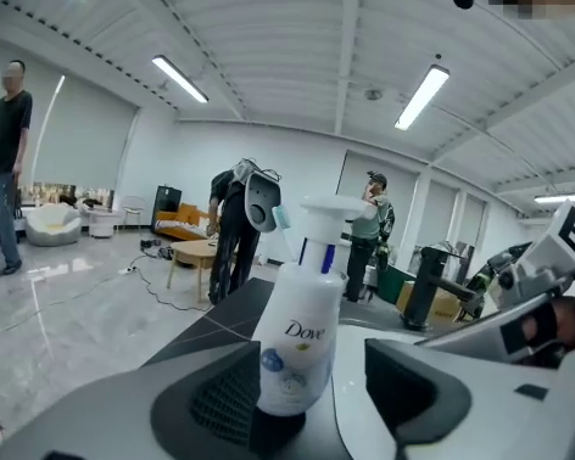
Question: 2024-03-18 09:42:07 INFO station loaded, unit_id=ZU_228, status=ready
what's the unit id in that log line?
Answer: ZU_228

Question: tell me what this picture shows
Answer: it's a wide-angle view from a gripper with a white dove pump bottle between its black jaws, in a bright white room with people, a round wooden table and some robot gear in the background.

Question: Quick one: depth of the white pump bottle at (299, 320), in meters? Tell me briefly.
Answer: I'd estimate 0.10 metres.

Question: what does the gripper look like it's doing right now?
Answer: it seems to be grasping or about to grasp a bottle that's between its jaws.

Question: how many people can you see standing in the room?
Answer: there are three people standing in the room.

